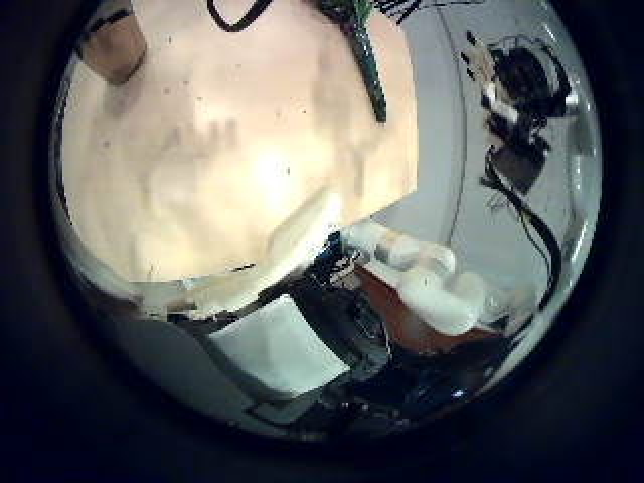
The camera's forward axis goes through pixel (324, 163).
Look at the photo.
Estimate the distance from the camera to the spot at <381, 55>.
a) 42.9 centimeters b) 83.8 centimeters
a

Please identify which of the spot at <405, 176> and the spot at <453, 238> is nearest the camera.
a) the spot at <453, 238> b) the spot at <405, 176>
b

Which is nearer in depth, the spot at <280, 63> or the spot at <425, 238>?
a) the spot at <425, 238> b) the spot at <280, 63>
b

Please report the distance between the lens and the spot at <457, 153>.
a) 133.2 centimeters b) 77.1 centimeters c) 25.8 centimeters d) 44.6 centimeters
b

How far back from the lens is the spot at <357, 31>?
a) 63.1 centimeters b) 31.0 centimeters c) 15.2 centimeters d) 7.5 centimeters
b

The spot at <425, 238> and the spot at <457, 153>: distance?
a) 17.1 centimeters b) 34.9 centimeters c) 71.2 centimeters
c

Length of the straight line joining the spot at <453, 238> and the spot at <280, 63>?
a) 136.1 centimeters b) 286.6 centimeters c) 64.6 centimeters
a

